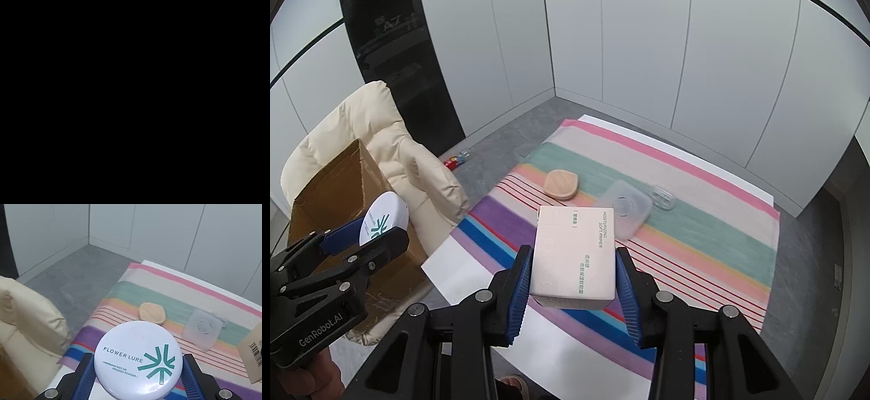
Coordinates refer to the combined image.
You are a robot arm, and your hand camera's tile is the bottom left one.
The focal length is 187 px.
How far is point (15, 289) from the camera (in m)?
0.359
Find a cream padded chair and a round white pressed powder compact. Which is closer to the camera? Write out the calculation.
Cream padded chair: at (17, 303), depth ≈ 35.8 cm
Round white pressed powder compact: at (138, 361), depth ≈ 10.8 cm
Comparison: 10.8 < 35.8
Closer: round white pressed powder compact
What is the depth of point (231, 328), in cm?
46.8
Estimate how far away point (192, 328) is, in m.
0.413
